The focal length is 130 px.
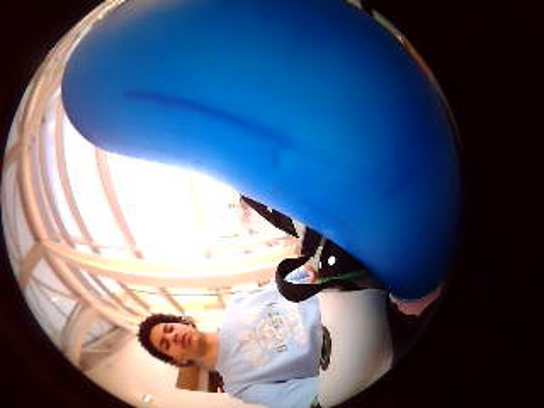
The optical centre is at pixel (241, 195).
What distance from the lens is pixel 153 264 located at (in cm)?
142.4

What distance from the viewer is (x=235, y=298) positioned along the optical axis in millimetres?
514

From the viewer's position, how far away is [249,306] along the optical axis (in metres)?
0.43

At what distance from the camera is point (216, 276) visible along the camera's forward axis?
1.25m

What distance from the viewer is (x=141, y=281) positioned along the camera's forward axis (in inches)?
49.10

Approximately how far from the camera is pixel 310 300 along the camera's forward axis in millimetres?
310

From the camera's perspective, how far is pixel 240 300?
0.49 metres

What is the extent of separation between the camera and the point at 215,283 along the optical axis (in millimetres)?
1268

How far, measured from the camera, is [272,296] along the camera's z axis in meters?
0.42
